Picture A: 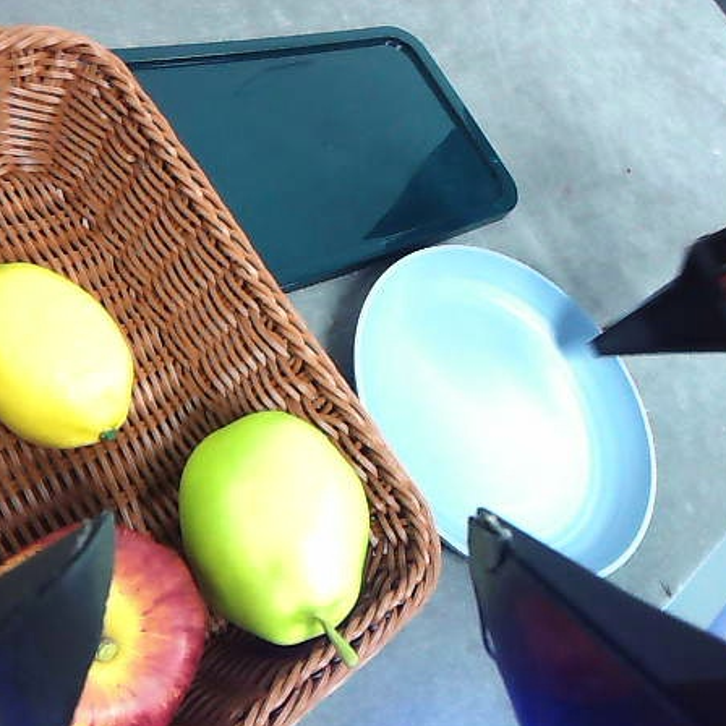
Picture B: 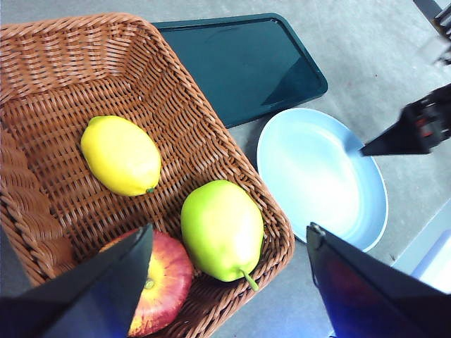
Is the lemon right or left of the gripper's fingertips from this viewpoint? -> left
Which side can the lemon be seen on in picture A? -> left
